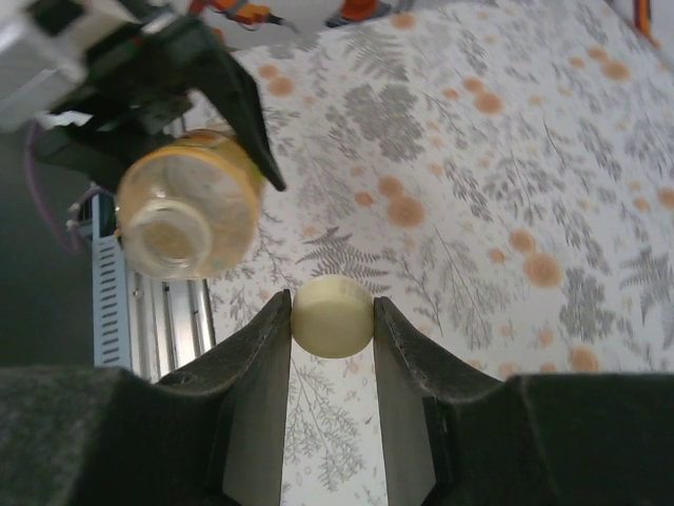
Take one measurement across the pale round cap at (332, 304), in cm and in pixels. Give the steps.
Real span: about 2.9 cm
Opposite edges: (332, 275), (332, 357)
Span in pixels = 357 - 275 = 82 px
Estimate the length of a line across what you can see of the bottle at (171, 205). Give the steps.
Real span: about 6.1 cm
Opposite edges: (118, 205), (259, 205)
Span in pixels = 259 - 118 = 141 px
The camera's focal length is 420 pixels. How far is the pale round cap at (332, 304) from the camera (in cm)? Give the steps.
Distance = focal length * real span / span in pixels = 420 * 2.9 / 82 = 14.9 cm
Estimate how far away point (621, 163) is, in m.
0.535
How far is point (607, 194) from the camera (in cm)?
51.5
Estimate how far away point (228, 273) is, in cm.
49.3
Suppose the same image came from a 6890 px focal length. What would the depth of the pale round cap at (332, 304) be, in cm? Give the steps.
Distance = focal length * real span / span in pixels = 6890 * 2.9 / 82 = 243.7 cm
